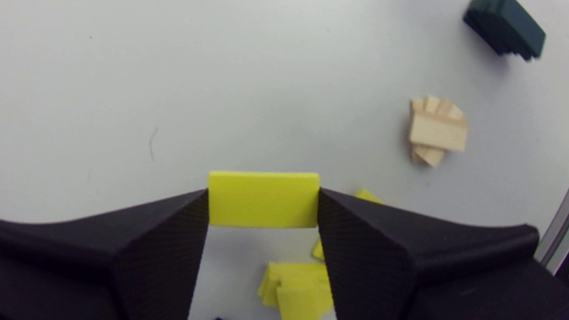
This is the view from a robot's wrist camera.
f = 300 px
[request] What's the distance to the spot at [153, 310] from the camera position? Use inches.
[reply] 2.8 in
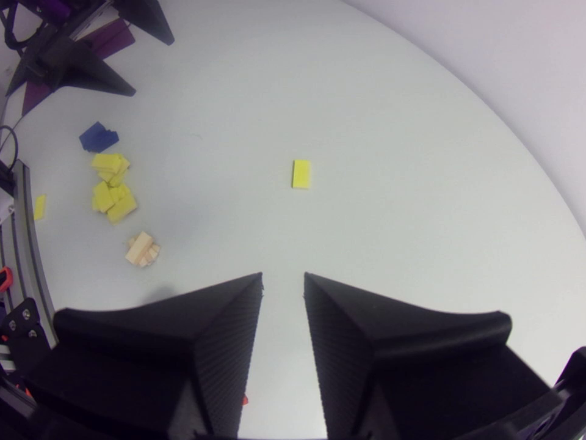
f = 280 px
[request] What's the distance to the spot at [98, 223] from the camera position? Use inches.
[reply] 12.4 in
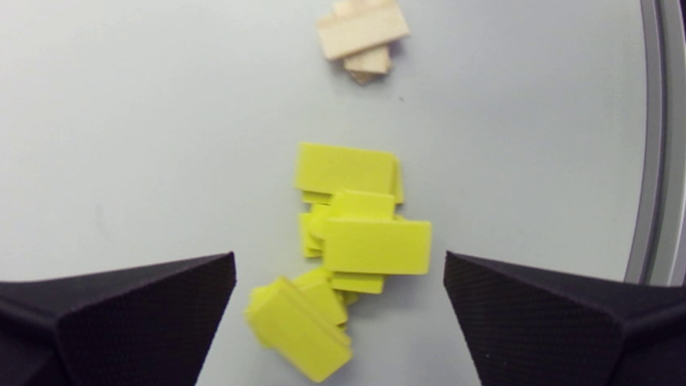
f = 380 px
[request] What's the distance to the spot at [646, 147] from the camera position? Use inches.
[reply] 6.4 in
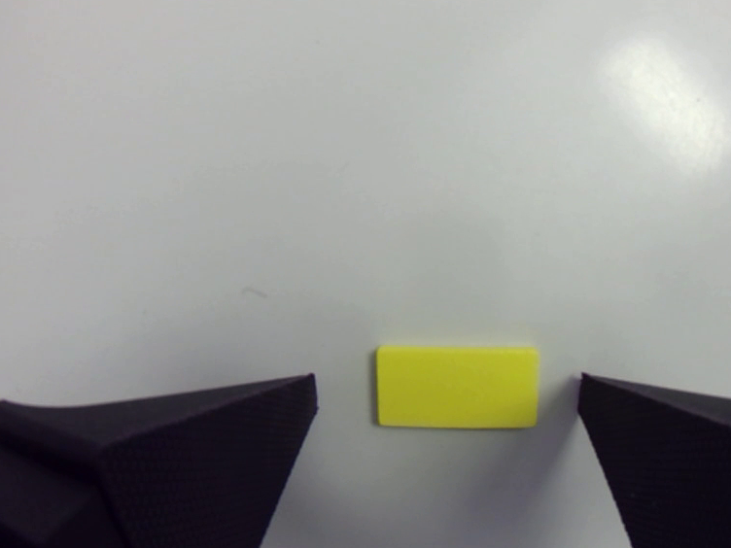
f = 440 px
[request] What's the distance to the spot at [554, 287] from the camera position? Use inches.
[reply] 4.2 in
